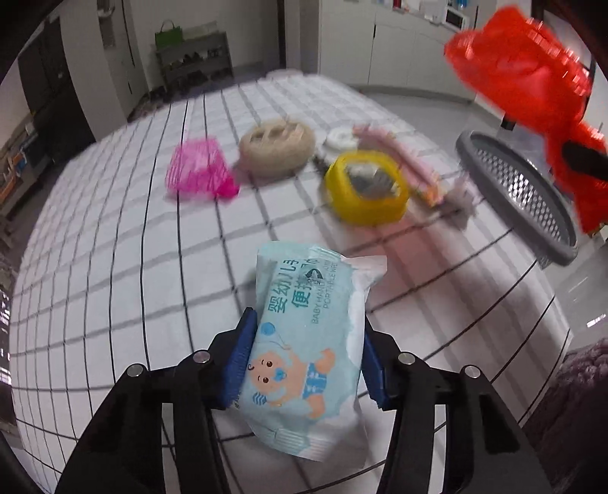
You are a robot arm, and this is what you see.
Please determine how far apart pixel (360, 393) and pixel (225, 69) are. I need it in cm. It comes to 303.5 cm.
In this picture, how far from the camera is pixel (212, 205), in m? I'd say 0.198 m.
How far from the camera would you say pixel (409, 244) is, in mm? I'd say 173 mm.
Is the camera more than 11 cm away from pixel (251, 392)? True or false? false
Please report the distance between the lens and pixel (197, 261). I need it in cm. 16.6 cm, roughly.
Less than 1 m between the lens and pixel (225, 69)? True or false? false
